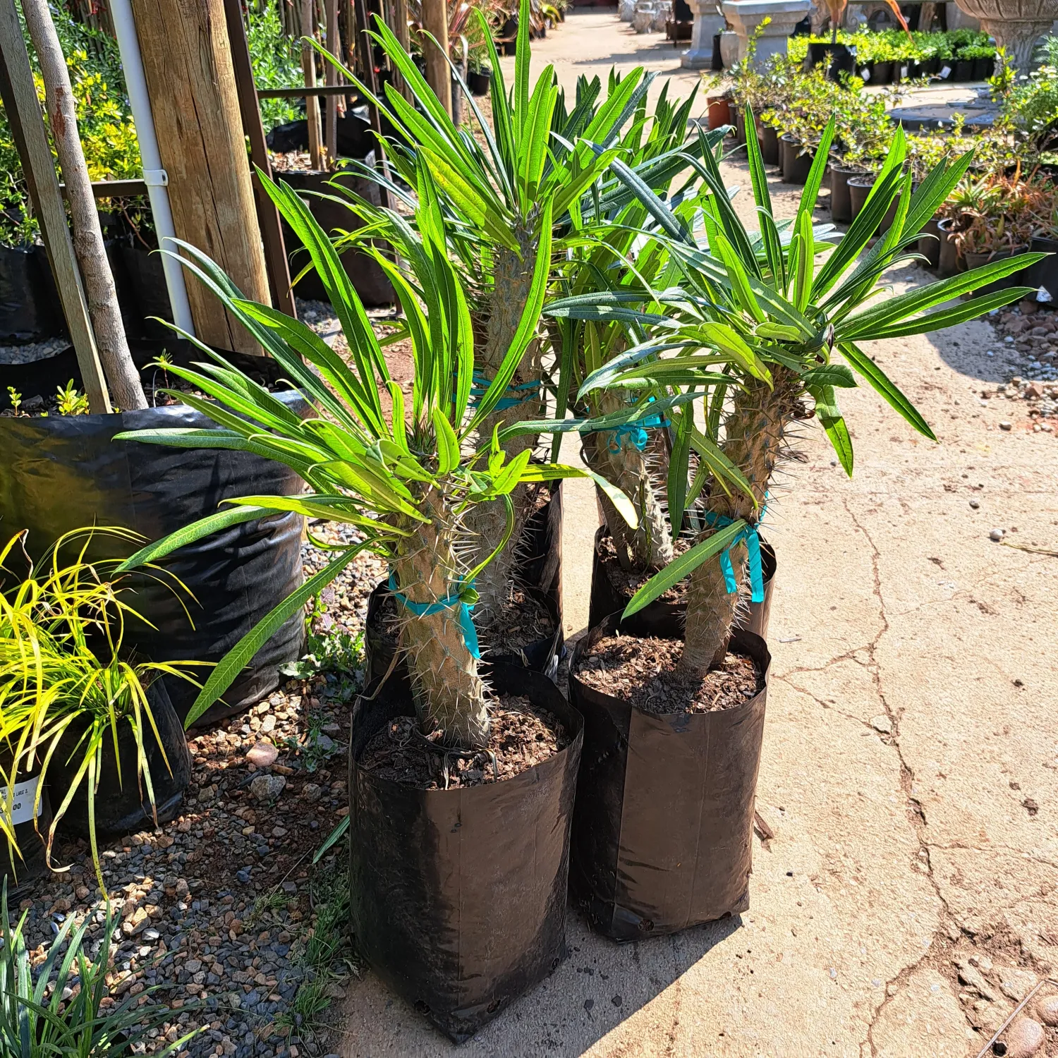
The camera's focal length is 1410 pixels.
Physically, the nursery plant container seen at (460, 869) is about 0.34 metres in length.
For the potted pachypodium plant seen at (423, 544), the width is 0.39 metres.
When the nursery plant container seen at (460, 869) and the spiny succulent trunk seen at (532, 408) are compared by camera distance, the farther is the spiny succulent trunk.
